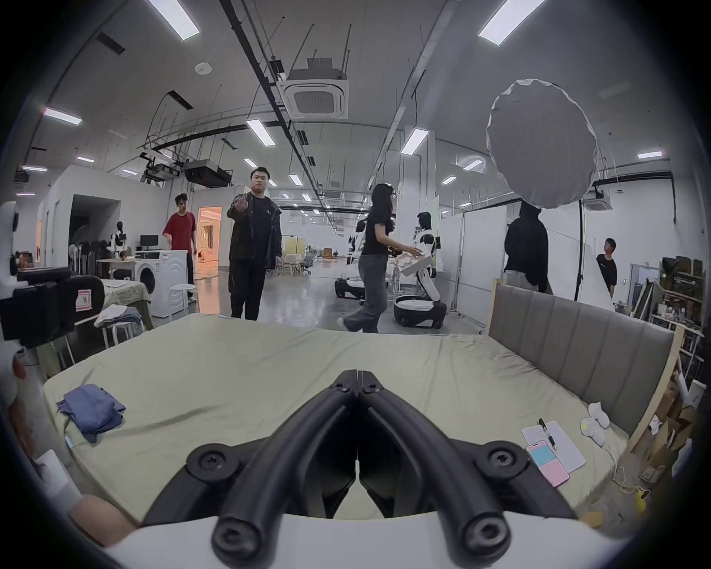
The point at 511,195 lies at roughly 673 centimetres from the camera.
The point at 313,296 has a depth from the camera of 440 centimetres.
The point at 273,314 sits 287 centimetres from the camera.
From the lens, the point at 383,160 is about 675 centimetres away.
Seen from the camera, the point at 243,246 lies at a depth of 170 centimetres.
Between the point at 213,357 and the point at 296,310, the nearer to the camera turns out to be the point at 213,357.
